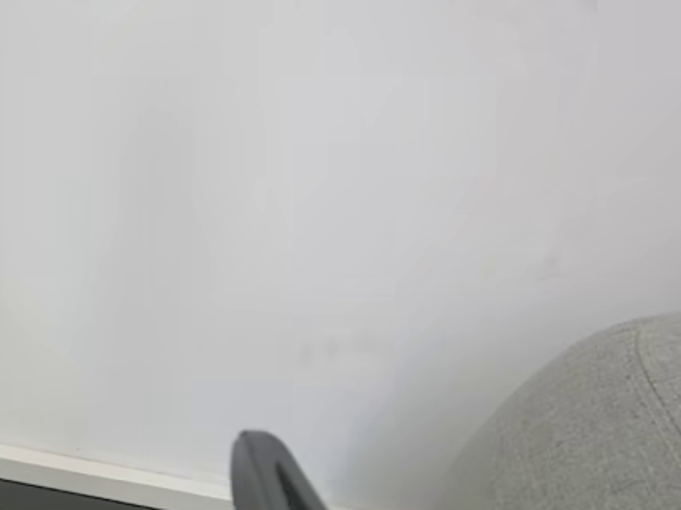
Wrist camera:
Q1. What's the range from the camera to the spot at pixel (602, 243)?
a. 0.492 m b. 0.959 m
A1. a. 0.492 m

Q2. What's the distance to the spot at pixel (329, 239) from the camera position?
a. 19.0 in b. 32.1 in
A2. a. 19.0 in

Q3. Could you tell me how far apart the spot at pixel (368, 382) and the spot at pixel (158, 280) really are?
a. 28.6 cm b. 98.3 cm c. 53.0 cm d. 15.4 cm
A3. d. 15.4 cm

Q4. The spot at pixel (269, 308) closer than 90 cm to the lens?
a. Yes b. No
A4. a. Yes

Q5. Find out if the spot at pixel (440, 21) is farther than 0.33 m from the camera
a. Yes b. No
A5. a. Yes

